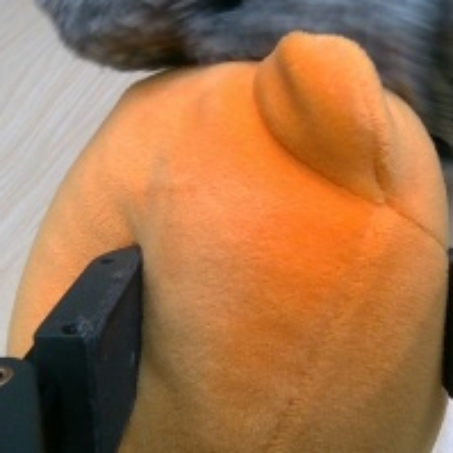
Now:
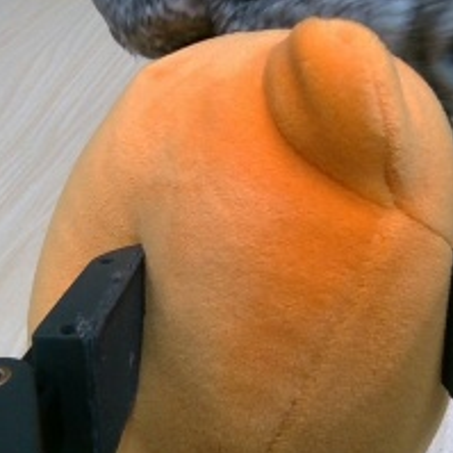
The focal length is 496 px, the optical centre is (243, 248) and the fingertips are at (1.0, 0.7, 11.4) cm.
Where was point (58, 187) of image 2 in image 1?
[44, 205]
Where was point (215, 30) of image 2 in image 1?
[184, 45]
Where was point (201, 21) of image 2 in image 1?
[161, 36]
